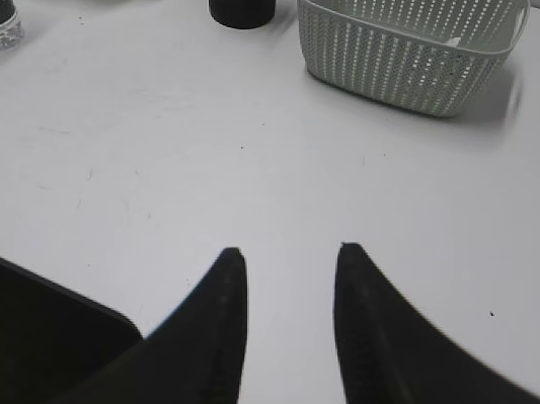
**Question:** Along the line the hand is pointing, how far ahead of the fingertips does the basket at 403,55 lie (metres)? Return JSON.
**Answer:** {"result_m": 0.335}

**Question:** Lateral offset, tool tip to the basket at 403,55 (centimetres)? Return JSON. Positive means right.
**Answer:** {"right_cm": 10.1}

